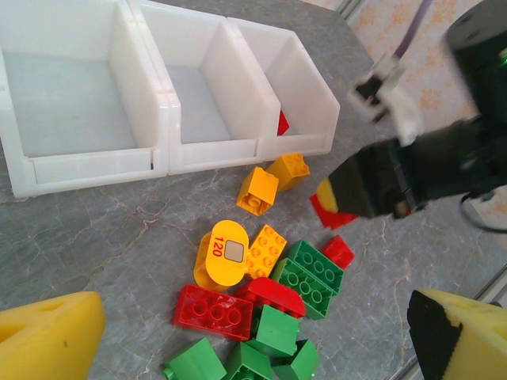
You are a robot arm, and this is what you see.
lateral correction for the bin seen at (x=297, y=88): right
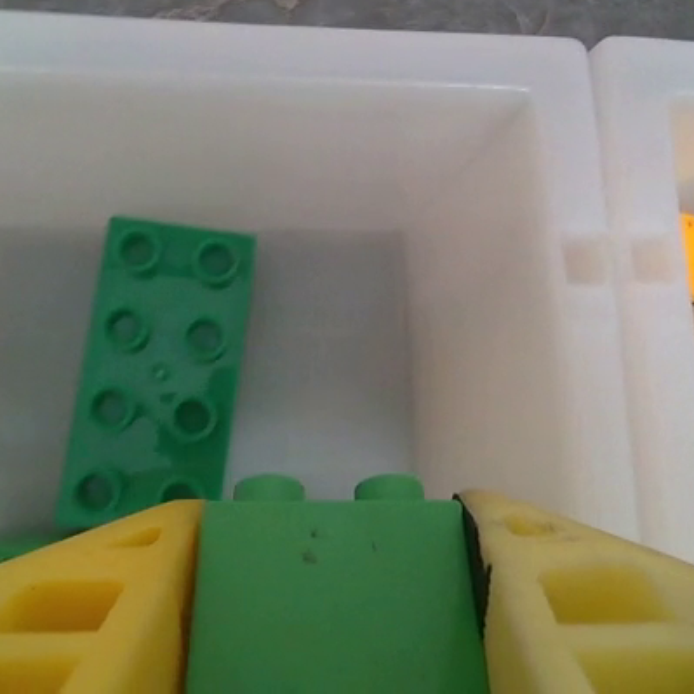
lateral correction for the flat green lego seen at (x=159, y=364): left
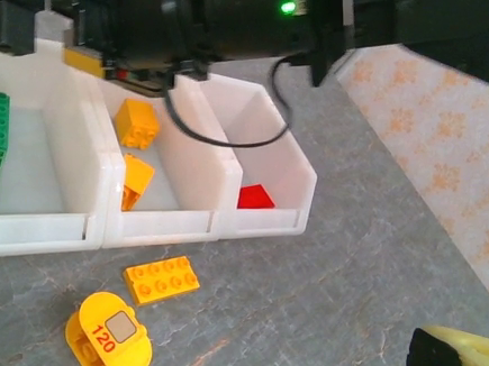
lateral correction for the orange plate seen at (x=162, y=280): left
